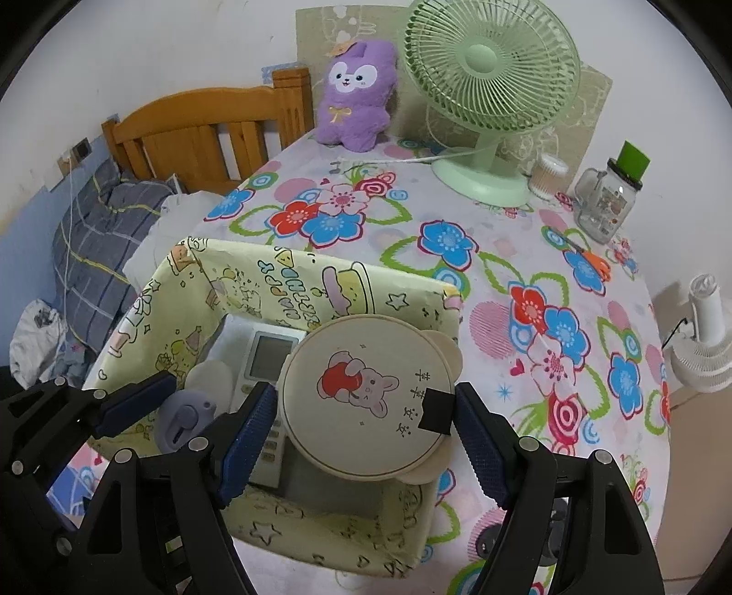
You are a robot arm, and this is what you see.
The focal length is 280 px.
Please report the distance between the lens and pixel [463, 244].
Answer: 31.1 cm
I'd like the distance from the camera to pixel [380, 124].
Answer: 39.7 cm
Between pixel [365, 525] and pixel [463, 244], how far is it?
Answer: 29.6 cm
